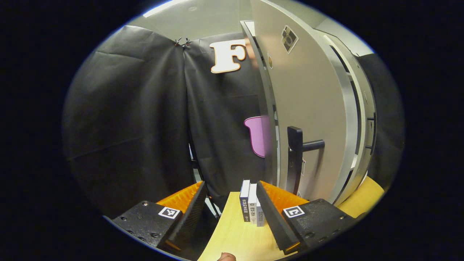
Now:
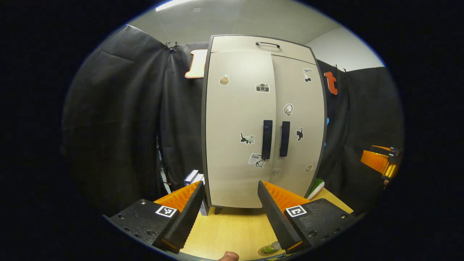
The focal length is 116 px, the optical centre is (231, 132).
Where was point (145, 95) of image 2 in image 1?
[166, 98]
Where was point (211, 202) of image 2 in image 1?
hidden
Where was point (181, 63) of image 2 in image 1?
[201, 58]
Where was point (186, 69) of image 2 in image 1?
[211, 63]
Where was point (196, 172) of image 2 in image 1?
[248, 182]
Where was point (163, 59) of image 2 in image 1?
[178, 56]
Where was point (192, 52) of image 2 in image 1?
[211, 45]
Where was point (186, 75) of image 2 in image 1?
[212, 70]
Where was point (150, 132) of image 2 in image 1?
[181, 143]
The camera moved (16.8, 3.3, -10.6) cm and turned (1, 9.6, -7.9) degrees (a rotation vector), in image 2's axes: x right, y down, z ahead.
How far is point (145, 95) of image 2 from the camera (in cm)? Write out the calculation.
In image 1: (166, 98)
Lens distortion: too large to triangulate
Estimated depth ≈ 53.0 cm
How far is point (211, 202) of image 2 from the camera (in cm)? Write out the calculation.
In image 1: hidden, so can't triangulate
Estimated depth ≈ 46.6 cm
